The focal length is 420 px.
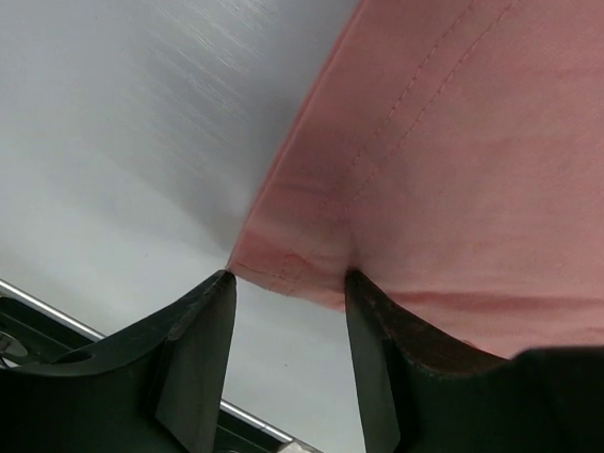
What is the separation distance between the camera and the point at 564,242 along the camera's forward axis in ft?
0.38

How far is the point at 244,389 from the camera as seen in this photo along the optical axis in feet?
0.78

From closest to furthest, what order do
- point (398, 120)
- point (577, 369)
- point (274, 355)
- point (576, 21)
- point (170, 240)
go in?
point (577, 369) → point (576, 21) → point (398, 120) → point (170, 240) → point (274, 355)

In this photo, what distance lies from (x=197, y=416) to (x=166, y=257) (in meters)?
0.08

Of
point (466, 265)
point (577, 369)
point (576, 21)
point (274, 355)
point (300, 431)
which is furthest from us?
point (300, 431)

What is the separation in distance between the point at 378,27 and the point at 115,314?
0.618ft

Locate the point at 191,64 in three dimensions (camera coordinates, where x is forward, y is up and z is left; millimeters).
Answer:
(108, 42, 29)

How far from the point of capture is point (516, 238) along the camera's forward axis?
119 mm

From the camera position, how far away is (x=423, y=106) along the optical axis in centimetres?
10.0

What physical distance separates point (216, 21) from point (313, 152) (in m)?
0.04

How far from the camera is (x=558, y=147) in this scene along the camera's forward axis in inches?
3.87

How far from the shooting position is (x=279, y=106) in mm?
110

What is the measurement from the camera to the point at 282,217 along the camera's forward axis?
0.14m

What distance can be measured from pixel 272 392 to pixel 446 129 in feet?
0.59

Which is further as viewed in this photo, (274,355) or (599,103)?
(274,355)

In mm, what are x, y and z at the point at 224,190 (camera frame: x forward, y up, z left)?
(135, 12, 25)

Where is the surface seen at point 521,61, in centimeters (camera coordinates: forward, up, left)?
(8.8, 3.5, -4.7)

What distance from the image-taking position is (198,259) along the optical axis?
0.535ft

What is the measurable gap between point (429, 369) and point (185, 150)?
0.318 feet

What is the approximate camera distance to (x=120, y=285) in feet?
0.63

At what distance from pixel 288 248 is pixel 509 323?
0.268 feet

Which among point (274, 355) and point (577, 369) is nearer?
point (577, 369)

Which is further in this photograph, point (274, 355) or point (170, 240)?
point (274, 355)
